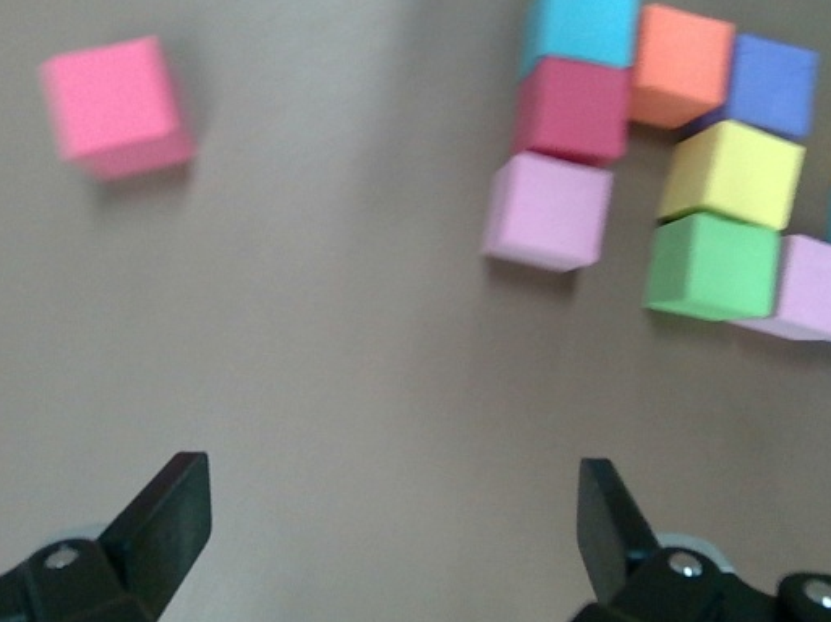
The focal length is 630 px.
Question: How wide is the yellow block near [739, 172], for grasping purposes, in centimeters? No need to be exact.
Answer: Approx. 8 cm

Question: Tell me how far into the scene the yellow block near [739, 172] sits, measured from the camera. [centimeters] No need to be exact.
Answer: Approx. 42 cm

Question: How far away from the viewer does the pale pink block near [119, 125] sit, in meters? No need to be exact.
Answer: Approx. 0.37 m

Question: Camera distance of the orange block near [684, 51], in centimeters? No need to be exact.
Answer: Approx. 42 cm

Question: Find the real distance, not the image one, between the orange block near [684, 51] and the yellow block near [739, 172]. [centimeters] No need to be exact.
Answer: Approx. 9 cm

